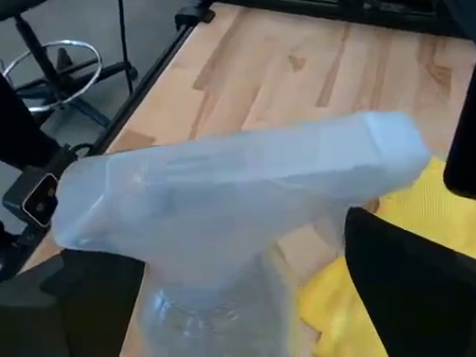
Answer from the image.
Operator: The microfiber cloth at (463,224) sits on which side of the fingers, left or right?
Robot: Right
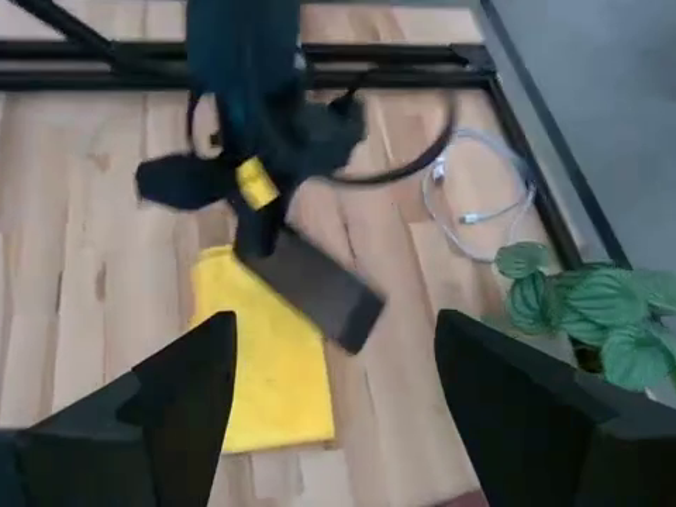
Operator: The microfiber cloth at (282,416) sits on which side of the fingers, left or right?
Robot: Left
